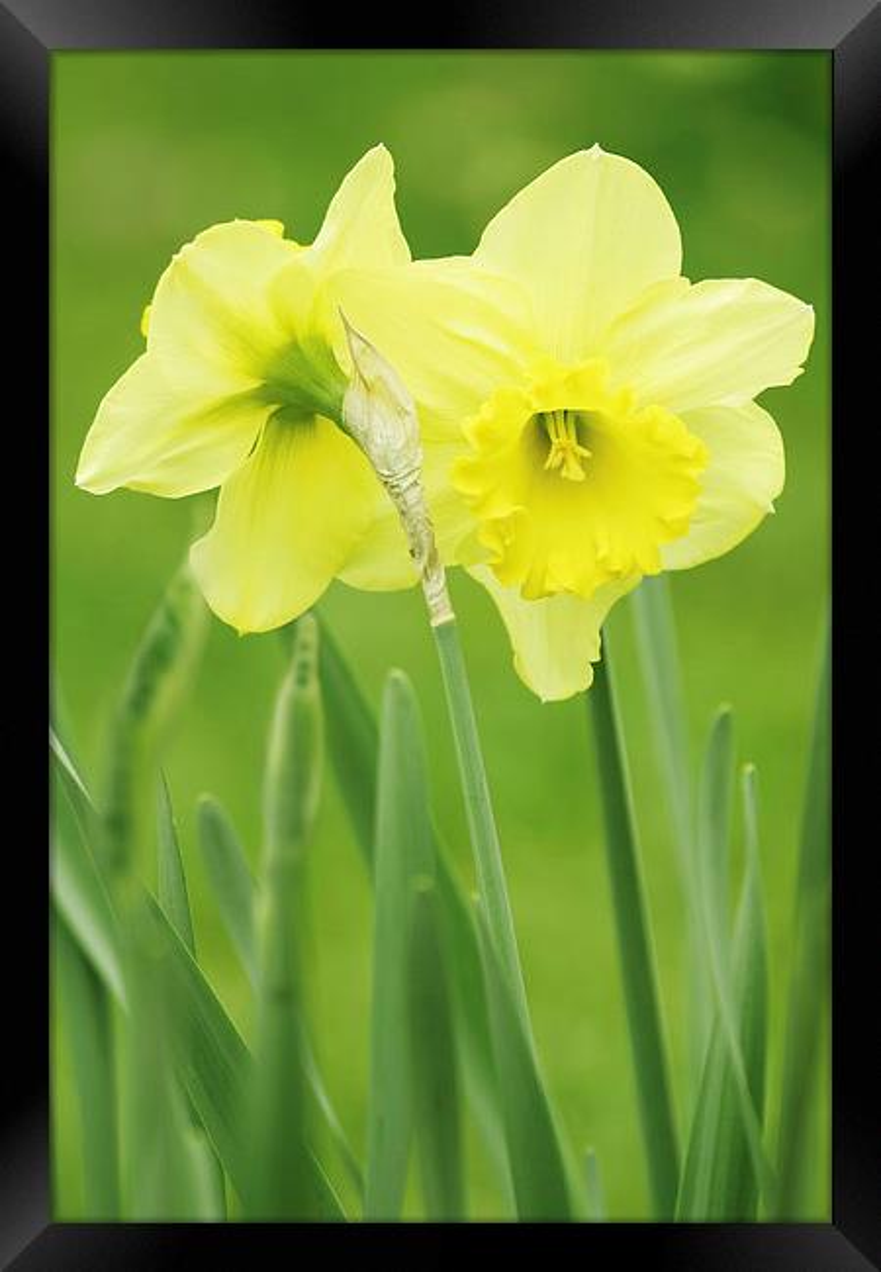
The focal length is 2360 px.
<question>How wide should I open the fingers to get around the flower cluster at x=500, y=400? Answer in mm.</question>
<answer>134 mm</answer>
